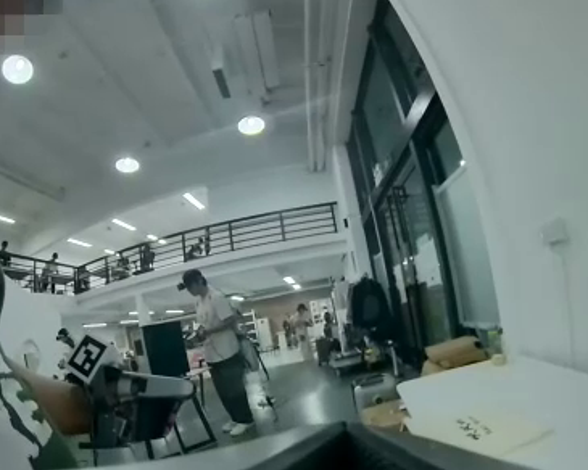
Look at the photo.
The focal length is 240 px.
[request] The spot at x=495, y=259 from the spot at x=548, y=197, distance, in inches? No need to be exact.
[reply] 15 inches
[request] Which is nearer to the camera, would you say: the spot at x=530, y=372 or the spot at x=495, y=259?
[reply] The spot at x=530, y=372
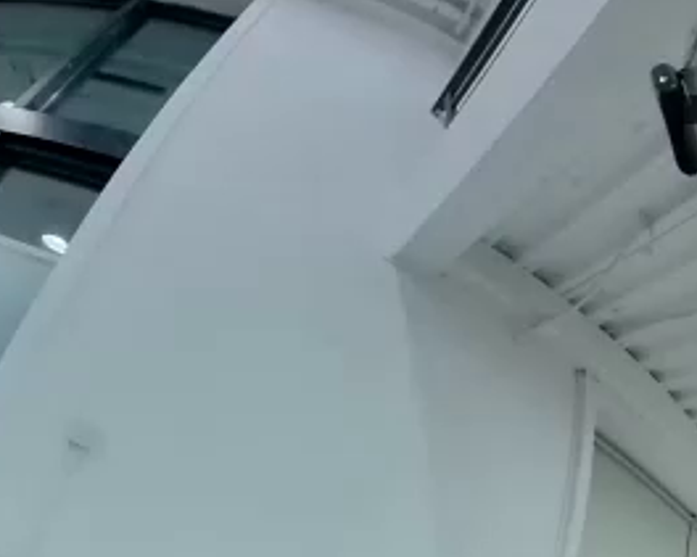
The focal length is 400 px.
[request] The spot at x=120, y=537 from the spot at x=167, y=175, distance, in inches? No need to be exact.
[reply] 56 inches
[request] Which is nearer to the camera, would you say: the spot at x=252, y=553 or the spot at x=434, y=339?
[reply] The spot at x=252, y=553
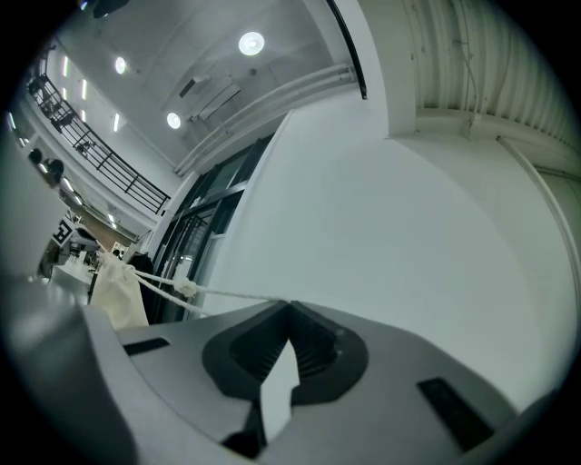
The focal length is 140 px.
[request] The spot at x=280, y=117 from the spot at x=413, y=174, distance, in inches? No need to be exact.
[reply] 122 inches
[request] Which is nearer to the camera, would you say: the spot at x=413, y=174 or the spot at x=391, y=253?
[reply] The spot at x=391, y=253
